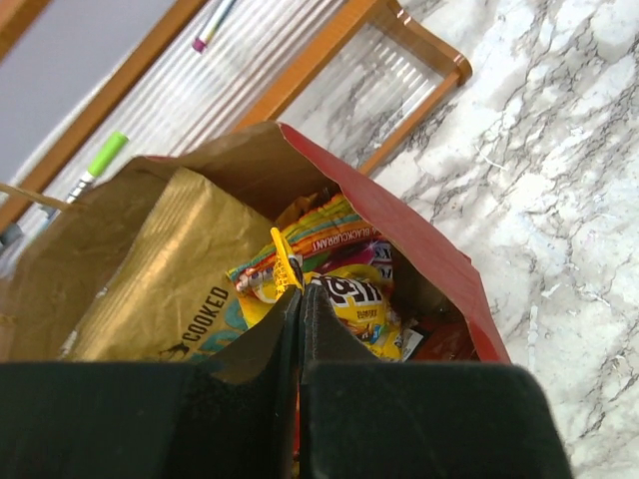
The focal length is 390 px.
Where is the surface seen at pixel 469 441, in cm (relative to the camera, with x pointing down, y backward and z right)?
(1.5, -2.9, 1.1)

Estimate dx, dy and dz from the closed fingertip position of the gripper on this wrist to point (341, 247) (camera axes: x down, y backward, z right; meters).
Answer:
(-0.016, -0.097, 0.019)

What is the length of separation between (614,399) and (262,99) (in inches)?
15.18

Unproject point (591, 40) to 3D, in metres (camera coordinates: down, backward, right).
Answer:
(-0.202, -0.382, 0.265)

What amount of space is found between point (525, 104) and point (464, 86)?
6.3cm

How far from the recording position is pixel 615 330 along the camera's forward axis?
0.343 meters

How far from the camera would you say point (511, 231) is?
1.237ft

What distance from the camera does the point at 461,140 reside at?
402 mm

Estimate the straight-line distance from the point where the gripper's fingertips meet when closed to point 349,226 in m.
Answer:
0.105

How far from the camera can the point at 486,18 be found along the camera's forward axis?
414mm

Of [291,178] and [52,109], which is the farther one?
[52,109]

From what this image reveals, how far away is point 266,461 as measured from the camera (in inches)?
2.53

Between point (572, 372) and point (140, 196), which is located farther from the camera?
point (572, 372)

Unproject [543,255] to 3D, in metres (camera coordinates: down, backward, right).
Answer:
(0.011, -0.367, 0.208)

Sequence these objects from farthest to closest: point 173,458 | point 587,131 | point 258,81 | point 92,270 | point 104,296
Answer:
1. point 258,81
2. point 587,131
3. point 92,270
4. point 104,296
5. point 173,458

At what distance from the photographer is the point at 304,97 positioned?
45.7 centimetres

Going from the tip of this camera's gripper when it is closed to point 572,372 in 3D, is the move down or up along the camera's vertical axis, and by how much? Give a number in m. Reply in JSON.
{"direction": "down", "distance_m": 0.096}

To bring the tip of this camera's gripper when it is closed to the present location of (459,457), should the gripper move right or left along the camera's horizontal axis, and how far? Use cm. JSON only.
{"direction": "right", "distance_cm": 1.7}

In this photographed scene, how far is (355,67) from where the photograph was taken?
0.445 meters

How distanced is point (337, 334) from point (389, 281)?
0.169 m

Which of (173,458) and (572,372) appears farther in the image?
(572,372)

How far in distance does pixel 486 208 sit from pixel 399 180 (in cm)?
9.1

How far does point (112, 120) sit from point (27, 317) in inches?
7.49

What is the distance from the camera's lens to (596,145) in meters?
0.368

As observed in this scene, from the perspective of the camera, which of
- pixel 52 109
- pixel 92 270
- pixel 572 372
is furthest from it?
pixel 52 109

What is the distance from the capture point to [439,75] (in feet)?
1.351

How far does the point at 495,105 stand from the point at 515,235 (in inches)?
5.34
